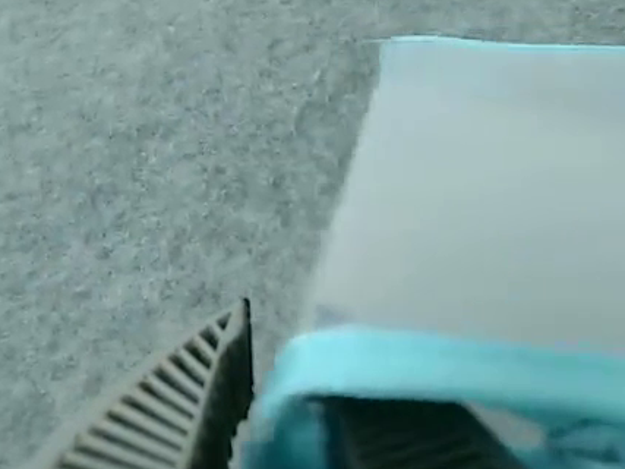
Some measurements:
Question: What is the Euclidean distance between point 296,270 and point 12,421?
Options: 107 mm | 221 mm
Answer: 107 mm

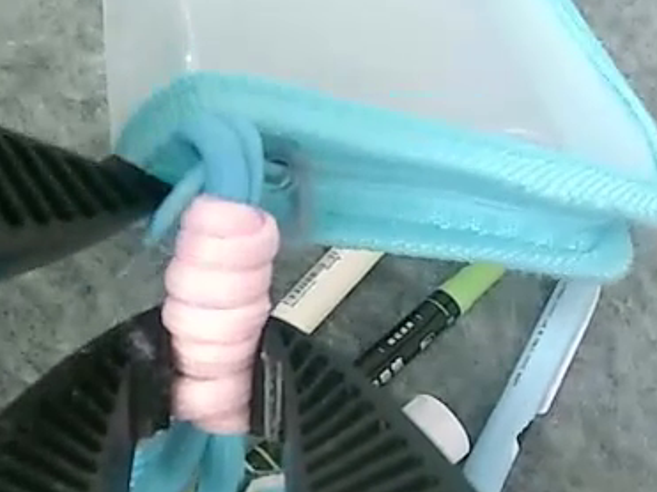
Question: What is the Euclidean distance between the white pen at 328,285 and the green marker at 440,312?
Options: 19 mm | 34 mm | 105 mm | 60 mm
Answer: 34 mm

